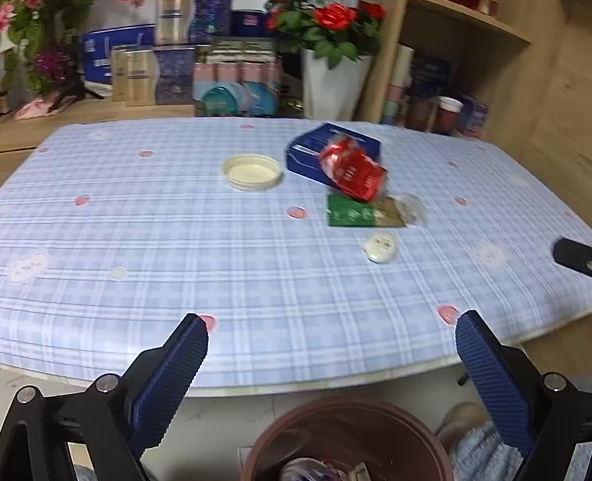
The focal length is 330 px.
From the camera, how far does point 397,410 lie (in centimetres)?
38.5

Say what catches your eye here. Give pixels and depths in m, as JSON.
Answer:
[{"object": "brown bin", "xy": [278, 434], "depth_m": 0.365}]

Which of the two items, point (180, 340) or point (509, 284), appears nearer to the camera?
point (180, 340)

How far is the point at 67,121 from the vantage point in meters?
0.71

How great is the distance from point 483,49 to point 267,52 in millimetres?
699

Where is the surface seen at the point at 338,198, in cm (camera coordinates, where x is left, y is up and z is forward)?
(-5.8, 5.7, 44.4)

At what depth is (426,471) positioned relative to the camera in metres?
0.34

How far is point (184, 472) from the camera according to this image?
544 millimetres

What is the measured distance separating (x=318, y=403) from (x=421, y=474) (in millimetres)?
191

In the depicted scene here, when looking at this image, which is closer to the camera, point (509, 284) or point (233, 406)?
point (509, 284)

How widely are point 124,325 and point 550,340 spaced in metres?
1.05

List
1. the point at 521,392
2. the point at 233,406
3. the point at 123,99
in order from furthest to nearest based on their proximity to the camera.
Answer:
1. the point at 123,99
2. the point at 233,406
3. the point at 521,392

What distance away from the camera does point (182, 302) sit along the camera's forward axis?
0.31m

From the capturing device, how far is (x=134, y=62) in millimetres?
729

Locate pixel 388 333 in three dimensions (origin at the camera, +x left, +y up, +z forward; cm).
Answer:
(-9.0, -9.3, 30.7)

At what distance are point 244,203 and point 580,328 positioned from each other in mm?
912

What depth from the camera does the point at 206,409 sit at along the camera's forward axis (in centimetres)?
67.0

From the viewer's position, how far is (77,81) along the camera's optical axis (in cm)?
80.7
